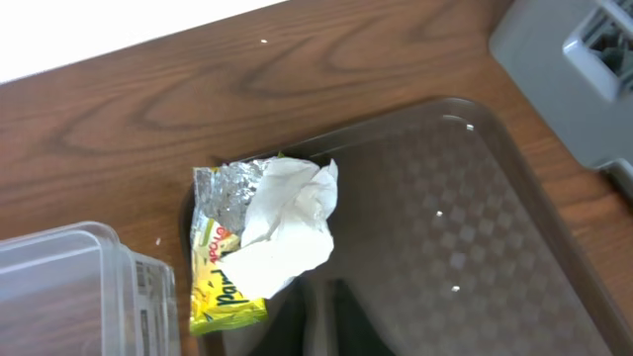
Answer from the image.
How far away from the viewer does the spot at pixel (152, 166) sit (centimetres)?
30.8 centimetres

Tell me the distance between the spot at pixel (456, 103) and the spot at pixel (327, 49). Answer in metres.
0.147 metres

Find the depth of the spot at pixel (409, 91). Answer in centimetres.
32.7 centimetres

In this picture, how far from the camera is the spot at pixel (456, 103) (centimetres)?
30.9 centimetres

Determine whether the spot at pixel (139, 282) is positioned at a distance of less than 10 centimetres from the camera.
no

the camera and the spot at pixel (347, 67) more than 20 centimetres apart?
yes

